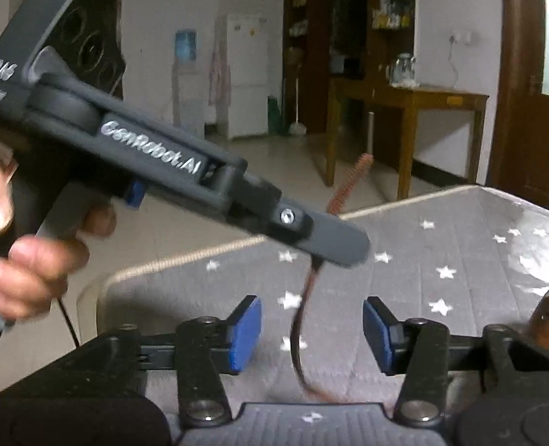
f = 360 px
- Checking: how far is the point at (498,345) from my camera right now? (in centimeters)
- About 7.0 cm.
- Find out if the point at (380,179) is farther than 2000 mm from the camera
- yes
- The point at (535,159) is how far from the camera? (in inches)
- It's roughly 77.6 in from the lens.
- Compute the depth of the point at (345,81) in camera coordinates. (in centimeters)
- Estimated at 228.4 cm.
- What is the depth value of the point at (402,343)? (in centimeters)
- Roughly 8.9 cm.
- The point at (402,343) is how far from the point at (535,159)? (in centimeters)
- roughly 258.9 cm
